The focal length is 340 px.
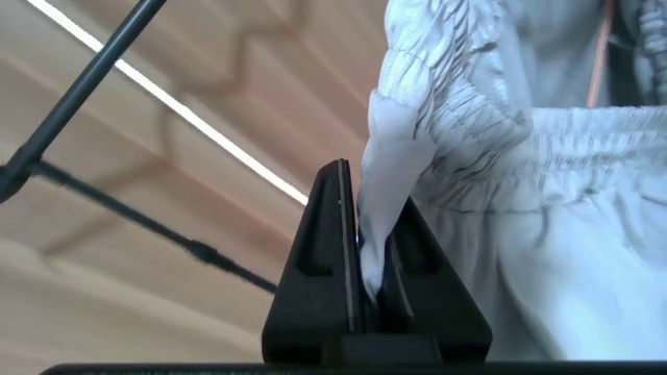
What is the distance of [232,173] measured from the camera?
78.9cm

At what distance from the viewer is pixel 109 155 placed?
67.7 centimetres

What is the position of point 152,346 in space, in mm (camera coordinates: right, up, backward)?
(-502, -444, -956)

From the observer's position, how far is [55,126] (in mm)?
457

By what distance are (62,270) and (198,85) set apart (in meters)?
0.51

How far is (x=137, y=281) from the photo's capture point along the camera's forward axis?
83.2 cm

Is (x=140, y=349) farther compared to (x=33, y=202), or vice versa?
(x=140, y=349)

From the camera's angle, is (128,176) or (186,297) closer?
(128,176)

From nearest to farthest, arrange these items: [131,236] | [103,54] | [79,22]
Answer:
[103,54]
[79,22]
[131,236]

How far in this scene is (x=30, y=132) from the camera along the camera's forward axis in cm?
60.5

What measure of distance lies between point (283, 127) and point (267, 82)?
11.4 centimetres

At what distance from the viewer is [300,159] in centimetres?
86.0

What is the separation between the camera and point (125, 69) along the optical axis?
606 millimetres

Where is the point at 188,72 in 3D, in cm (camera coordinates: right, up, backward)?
(-28.0, 22.7, -66.7)

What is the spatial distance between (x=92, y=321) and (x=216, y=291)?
297mm

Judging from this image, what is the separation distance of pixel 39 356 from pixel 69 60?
72.7 cm

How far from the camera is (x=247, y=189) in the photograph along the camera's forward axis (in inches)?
32.65

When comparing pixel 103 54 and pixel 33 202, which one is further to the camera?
pixel 33 202

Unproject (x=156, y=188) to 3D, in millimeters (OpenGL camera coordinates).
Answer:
(-381, 1, -747)

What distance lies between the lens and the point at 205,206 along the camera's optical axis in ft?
2.71

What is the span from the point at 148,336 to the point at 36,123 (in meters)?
0.62

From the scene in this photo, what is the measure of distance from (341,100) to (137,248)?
23.50 inches

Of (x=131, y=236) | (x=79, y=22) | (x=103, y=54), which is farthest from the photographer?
(x=131, y=236)
